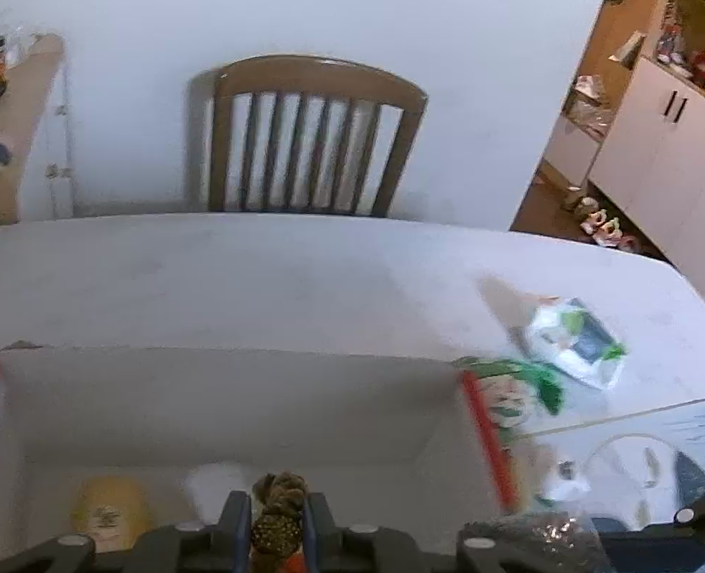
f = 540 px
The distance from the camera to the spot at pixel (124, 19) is 0.850 metres.
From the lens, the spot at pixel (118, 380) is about 0.251 metres away.
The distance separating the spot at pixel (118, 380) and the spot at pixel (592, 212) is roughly 2.547 metres.
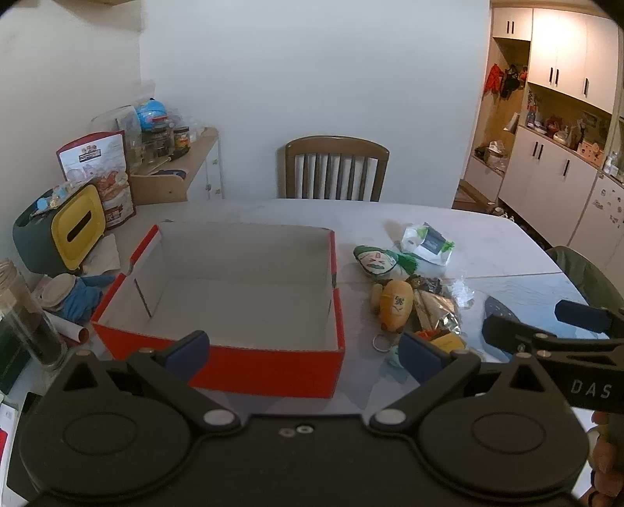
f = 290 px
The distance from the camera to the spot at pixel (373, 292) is 0.440 metres.
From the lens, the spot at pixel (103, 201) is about 0.519 metres away.
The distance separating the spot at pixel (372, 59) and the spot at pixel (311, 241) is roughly 1.071 metres.
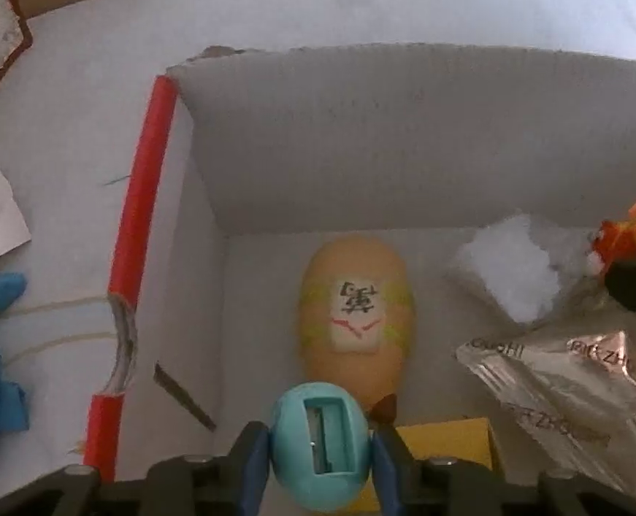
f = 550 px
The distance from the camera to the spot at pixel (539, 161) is 0.209 metres.
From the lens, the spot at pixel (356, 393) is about 0.176 metres away.
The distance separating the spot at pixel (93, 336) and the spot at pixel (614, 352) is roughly 0.221 metres.
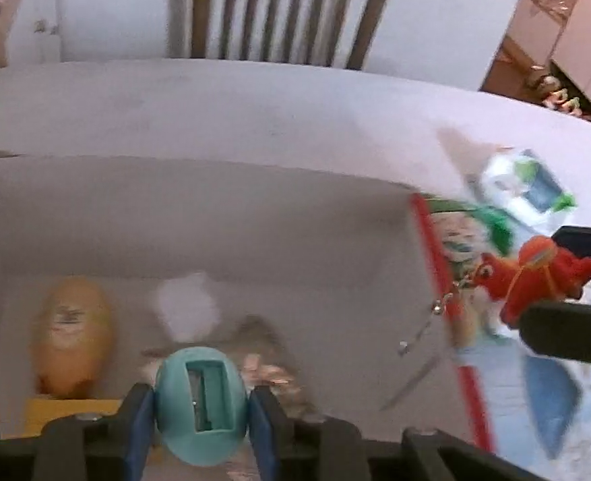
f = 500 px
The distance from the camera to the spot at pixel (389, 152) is 0.479 metres.
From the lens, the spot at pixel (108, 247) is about 0.294 metres away.
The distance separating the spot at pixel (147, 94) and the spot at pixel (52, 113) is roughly 0.094 metres.
